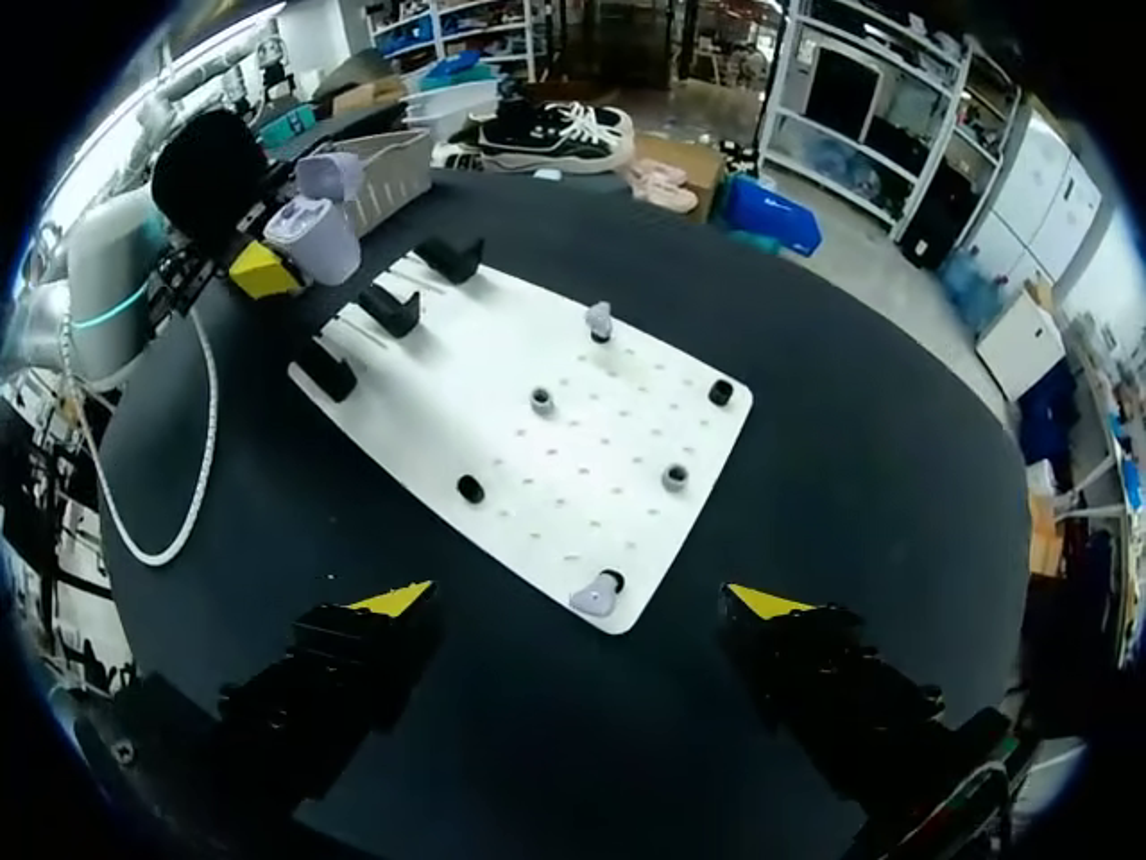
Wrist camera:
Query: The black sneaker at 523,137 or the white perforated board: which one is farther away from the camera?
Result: the black sneaker
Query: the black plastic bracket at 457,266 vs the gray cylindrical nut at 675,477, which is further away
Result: the black plastic bracket
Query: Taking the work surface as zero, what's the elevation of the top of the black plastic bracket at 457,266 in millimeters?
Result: approximately 39 mm
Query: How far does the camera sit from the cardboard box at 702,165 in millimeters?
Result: approximately 843 mm
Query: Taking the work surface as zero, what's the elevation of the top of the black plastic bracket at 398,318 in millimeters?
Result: approximately 42 mm
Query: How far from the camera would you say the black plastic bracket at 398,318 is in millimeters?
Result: approximately 206 mm
